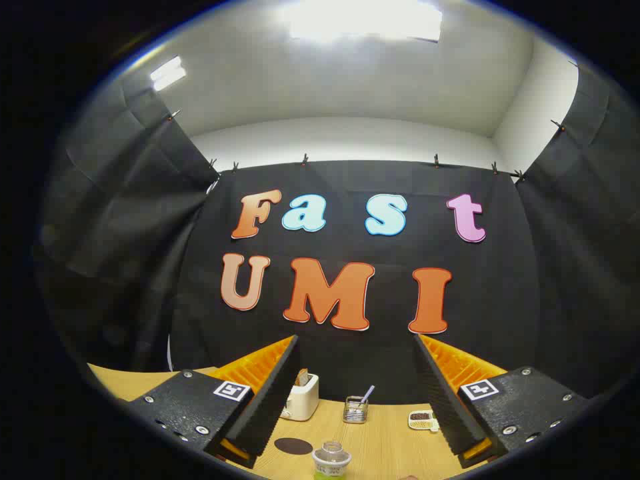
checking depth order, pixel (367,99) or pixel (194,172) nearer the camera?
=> Pixel (194,172)
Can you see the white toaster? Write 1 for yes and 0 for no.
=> 1
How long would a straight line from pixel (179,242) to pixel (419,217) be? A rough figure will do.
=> Around 1213mm
